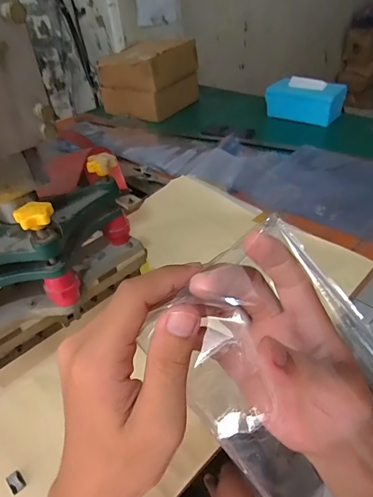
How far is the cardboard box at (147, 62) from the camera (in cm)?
135.7
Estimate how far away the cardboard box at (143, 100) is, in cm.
142.6
